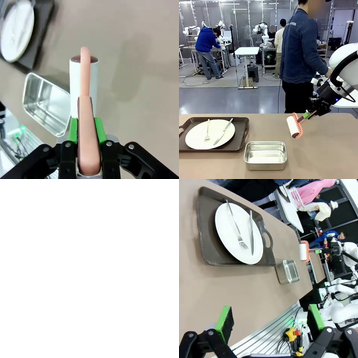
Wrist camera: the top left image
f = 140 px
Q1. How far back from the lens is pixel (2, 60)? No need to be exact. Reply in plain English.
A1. 58 centimeters from the camera.

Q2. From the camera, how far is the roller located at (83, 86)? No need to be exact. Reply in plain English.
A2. Close to 18 centimeters.

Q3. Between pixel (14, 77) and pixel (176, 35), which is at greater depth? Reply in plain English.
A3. That's pixel (14, 77).

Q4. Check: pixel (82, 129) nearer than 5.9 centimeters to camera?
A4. nope

